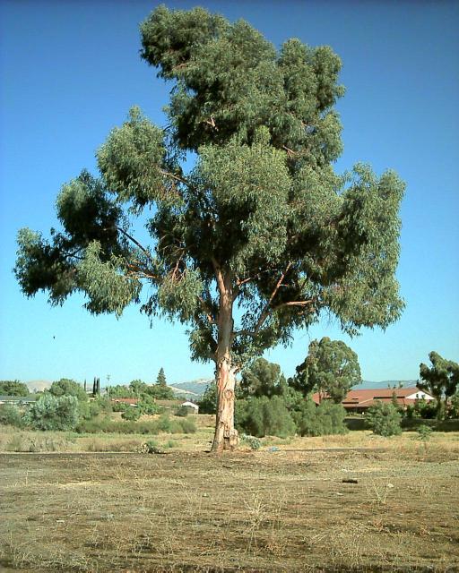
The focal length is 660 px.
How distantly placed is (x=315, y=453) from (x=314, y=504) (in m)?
16.4

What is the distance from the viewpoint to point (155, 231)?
25609 millimetres

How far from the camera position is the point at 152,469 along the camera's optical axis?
1886 cm

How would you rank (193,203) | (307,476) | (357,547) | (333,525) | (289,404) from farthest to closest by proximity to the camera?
(289,404) > (193,203) > (307,476) > (333,525) > (357,547)

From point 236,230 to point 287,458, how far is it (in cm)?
843

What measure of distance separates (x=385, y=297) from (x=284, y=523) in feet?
55.6

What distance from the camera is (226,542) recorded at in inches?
322

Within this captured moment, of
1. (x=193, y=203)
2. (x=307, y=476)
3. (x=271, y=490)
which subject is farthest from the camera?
(x=193, y=203)

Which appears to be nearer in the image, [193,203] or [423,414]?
[193,203]

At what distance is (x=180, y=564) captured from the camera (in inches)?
276

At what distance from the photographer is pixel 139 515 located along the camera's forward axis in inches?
403

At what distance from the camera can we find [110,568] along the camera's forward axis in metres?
6.88

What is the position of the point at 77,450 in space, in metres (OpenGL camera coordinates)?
(-7.21, -7.81, -31.50)

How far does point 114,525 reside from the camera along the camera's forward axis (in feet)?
30.5

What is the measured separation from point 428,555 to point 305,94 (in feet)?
70.2

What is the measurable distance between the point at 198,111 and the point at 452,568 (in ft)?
70.3

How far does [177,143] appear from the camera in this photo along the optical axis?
26281mm

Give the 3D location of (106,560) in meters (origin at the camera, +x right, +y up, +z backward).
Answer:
(-1.35, -3.00, -7.27)

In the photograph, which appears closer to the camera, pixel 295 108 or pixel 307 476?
pixel 307 476

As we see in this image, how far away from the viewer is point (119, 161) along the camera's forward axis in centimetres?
2358

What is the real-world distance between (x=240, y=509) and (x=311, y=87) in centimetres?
1935

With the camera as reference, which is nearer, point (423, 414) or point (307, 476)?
point (307, 476)

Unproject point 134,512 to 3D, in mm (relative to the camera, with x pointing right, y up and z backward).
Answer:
(-1499, -3588, -10523)
